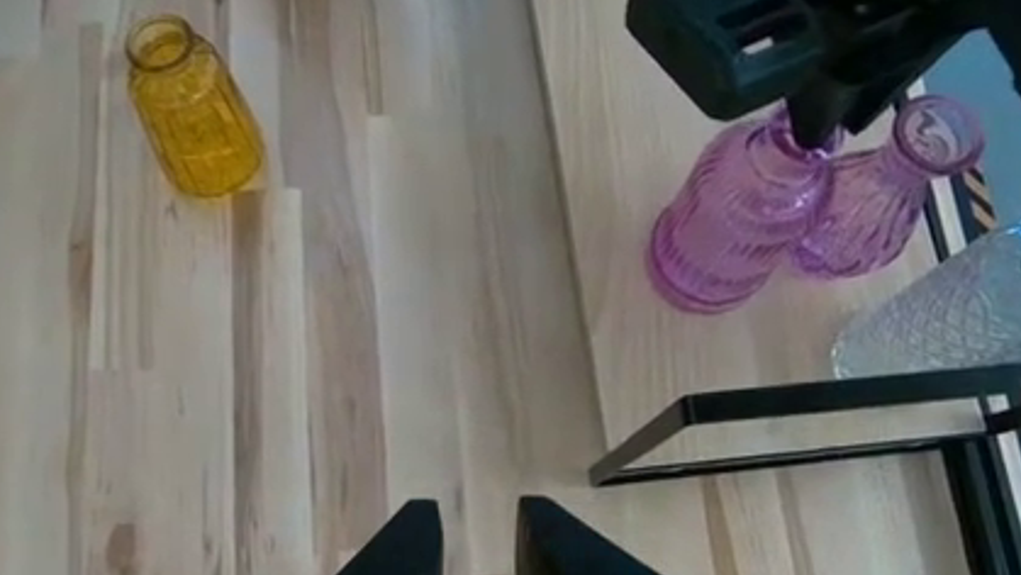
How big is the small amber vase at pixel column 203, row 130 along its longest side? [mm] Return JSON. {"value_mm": 111}
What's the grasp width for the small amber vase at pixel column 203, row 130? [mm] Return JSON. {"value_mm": 56}
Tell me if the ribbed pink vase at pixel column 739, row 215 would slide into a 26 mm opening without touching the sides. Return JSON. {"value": false}
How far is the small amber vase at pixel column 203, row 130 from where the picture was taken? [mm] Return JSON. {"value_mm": 447}
